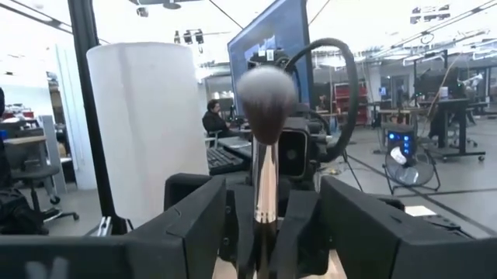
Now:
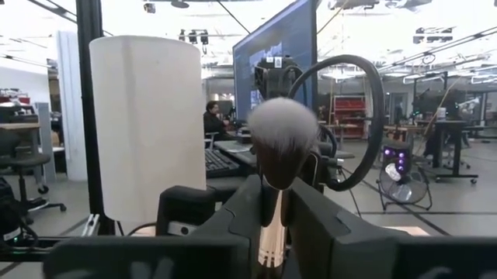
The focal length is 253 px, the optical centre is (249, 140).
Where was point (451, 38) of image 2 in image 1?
[449, 15]
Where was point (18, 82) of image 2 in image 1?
[20, 97]
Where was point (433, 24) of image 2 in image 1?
[428, 3]
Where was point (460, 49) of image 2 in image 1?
[459, 26]
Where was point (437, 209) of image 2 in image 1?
[446, 189]
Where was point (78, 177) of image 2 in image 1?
[88, 186]
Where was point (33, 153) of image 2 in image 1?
[41, 166]
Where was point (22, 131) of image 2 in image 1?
[29, 145]
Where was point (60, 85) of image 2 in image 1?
[62, 97]
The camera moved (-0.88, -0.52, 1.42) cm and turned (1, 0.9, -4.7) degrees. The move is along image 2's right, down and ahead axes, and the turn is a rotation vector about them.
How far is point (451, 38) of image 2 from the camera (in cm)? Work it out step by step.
Same point in image 1: (449, 15)
Lens distortion: small
Without the rotation = (449, 15) rotated by (-1, -0.9, 4.7) degrees = (450, 38)
Shift in x = 450 - 451 = -1 px, too small to triangulate
Depth by eye ≈ 414.9 cm
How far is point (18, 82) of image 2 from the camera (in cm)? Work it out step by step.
Same point in image 1: (20, 97)
Lens distortion: small
Without the rotation = (20, 97) rotated by (-1, -0.9, 4.7) degrees = (18, 82)
Shift in x = 18 - 18 = 0 px, too small to triangulate
Depth by eye ≈ 392.2 cm
